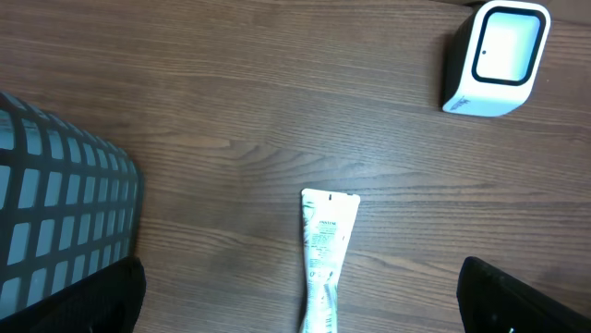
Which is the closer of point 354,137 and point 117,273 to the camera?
point 117,273

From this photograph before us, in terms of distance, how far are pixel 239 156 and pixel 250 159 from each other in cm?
1.6

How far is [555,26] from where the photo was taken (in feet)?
1.43

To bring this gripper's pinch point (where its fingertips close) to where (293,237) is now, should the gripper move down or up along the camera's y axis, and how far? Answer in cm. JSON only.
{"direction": "down", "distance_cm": 6.0}

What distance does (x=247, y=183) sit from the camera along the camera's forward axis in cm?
41.4

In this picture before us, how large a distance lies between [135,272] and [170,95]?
38.3 centimetres

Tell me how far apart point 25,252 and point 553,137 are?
1.972 feet

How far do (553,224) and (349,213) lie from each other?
28.8 centimetres

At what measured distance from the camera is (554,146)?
421mm

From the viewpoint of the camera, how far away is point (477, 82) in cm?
36.2

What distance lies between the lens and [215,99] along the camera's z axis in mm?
424

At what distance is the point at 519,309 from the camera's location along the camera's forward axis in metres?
0.07

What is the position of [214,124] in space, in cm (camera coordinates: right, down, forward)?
(-11.6, -6.1, 42.1)

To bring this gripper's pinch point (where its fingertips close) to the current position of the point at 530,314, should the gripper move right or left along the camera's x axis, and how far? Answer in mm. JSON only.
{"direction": "right", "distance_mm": 52}

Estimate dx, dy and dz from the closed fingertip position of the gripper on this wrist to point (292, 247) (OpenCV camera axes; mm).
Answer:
(-6, 73, 311)

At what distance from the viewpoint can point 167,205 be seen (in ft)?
1.35

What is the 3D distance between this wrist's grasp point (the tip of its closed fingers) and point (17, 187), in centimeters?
20.4

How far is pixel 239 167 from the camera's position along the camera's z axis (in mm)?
416

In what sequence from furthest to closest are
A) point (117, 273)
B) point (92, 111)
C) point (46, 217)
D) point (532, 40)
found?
point (92, 111) → point (532, 40) → point (46, 217) → point (117, 273)

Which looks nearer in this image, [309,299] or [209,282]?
[309,299]

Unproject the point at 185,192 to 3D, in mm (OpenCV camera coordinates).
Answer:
(-154, 34, 412)

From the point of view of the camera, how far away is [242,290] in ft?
1.31

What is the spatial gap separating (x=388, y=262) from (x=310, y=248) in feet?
0.37

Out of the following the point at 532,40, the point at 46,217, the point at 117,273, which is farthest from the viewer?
the point at 532,40

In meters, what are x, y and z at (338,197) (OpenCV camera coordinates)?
(0.055, 0.039, 0.399)

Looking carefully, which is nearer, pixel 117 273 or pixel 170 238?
pixel 117 273

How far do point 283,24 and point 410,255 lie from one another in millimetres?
372
